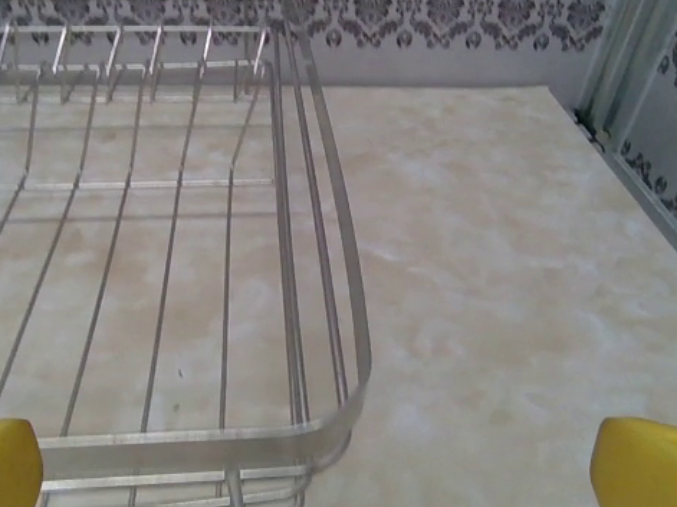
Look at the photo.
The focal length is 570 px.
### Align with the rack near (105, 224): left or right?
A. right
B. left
B

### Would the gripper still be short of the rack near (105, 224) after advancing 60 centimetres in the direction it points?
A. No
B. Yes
A

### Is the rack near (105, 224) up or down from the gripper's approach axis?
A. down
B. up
A

